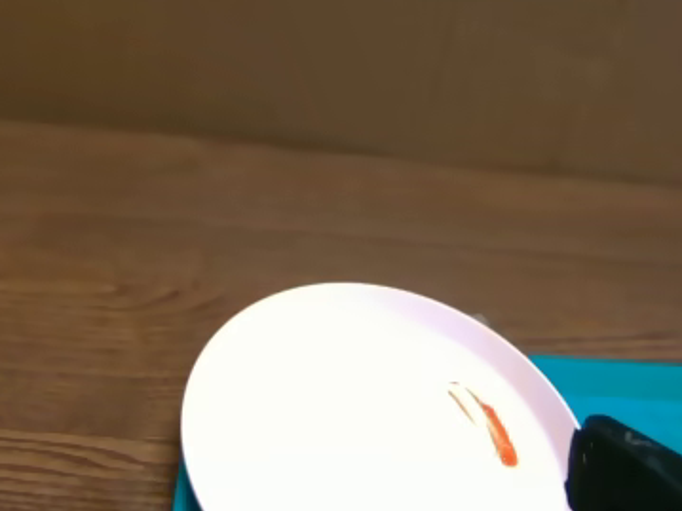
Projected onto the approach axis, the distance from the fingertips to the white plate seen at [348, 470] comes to 137 millimetres.
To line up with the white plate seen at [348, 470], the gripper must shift right.
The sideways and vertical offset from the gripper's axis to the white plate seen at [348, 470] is 36 millimetres right and 158 millimetres down.
